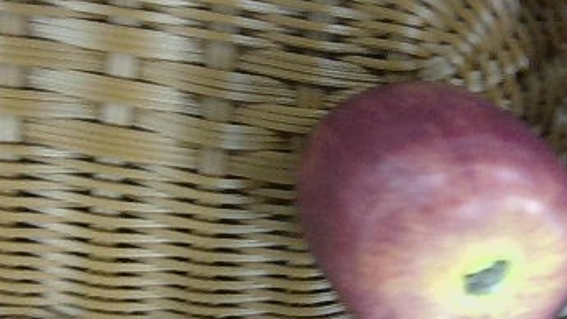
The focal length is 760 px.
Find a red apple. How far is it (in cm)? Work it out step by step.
Location: (444, 219)
Edges: (336, 289), (547, 143)
Size in the image = sqrt((547 - 336)^2 + (289 - 143)^2) = 257 px
Real size ≈ 7.3 cm
Distance = focal length * real size / size in the image = 760 * 7.3 / 257 = 21.6 cm
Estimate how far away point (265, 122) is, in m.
0.257
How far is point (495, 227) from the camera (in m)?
0.201
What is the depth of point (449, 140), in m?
0.206
